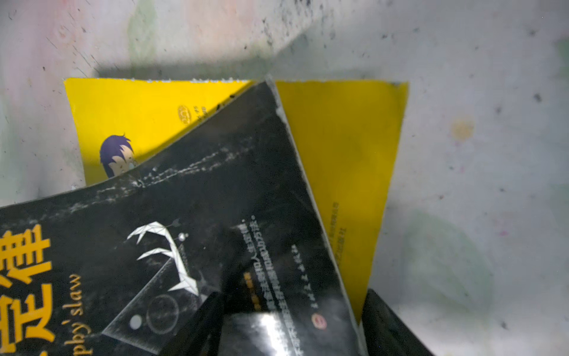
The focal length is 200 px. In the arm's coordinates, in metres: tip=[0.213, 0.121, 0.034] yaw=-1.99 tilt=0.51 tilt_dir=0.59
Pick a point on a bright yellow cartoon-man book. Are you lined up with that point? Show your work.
Bright yellow cartoon-man book: at (131, 116)
Going straight down, the gripper lands at: (286, 299)
Error right in the image ≈ -0.102 m
Error up in the image ≈ 0.082 m
Image right, in the arm's axes = (cos(yaw), sin(yaw)) = (cos(-1.99), sin(-1.99)) = (-0.407, -0.913)
Image up, in the arm's axes = (-sin(yaw), cos(yaw)) = (0.913, -0.407)
Move = error right × image right + error up × image up = -0.102 × (-0.407, -0.913) + 0.082 × (0.913, -0.407) = (0.116, 0.060) m
Target = tip + move = (0.213, 0.121) + (0.116, 0.060) = (0.329, 0.181) m
Length of the move = √(0.116² + 0.060²) = 0.131 m
Lined up (within 0.02 m)? 0.131 ≥ 0.02, so no
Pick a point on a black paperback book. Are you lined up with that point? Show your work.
Black paperback book: at (119, 252)
Going straight down, the gripper lands at: (286, 299)
Error right in the image ≈ -0.082 m
Error up in the image ≈ 0.016 m
Image right, in the arm's axes = (cos(yaw), sin(yaw)) = (cos(-1.99), sin(-1.99)) = (-0.407, -0.913)
Image up, in the arm's axes = (-sin(yaw), cos(yaw)) = (0.913, -0.407)
Move = error right × image right + error up × image up = -0.082 × (-0.407, -0.913) + 0.016 × (0.913, -0.407) = (0.048, 0.068) m
Target = tip + move = (0.213, 0.121) + (0.048, 0.068) = (0.261, 0.189) m
Length of the move = √(0.048² + 0.068²) = 0.083 m
Lined up (within 0.02 m)? 0.083 ≥ 0.02, so no
